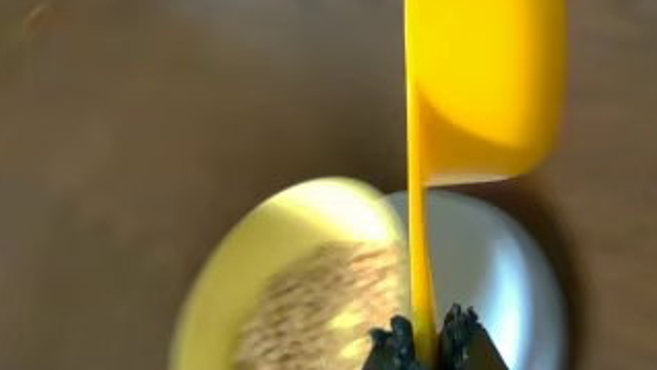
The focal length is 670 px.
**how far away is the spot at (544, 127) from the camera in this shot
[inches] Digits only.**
4.6

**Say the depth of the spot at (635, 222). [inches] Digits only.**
11.6

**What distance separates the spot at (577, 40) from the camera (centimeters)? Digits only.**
36.6

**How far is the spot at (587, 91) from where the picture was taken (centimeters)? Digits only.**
34.5

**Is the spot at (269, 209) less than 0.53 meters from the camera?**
Yes.

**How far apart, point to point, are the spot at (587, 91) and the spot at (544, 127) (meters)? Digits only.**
0.253

